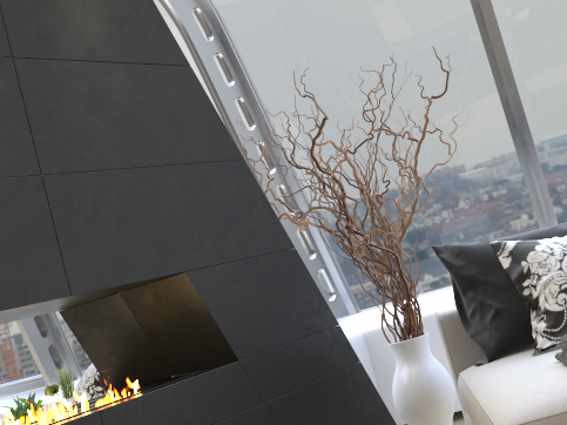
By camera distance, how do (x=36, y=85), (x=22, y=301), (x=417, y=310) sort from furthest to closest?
(x=417, y=310), (x=36, y=85), (x=22, y=301)

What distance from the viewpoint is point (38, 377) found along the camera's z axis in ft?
12.9

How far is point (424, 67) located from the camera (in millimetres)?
6206

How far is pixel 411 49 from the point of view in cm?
619

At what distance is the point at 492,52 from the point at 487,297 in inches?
77.9

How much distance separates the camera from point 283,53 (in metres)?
6.34

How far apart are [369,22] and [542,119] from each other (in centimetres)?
119

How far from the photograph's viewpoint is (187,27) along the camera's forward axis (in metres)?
6.13

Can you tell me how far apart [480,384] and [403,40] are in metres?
2.70

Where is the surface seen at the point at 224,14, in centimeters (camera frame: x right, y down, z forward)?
(-36, -121, 634)

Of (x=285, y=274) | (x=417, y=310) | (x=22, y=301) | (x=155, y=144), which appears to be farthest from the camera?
(x=417, y=310)

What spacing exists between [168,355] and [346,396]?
0.91 meters

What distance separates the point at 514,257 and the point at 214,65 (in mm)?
2486

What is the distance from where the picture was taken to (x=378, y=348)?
6169 mm

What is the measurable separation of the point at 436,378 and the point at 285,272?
116 centimetres

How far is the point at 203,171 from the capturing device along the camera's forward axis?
4410mm

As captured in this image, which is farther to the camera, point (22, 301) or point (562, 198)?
point (562, 198)

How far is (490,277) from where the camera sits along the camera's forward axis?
4680 millimetres

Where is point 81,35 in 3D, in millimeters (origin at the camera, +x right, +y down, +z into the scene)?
(-779, -683, 4025)

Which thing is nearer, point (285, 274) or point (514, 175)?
point (285, 274)

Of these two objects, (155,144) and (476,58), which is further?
(476,58)

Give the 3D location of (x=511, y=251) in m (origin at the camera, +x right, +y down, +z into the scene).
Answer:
(1.00, 0.17, 4.54)

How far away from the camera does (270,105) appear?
21.1 ft
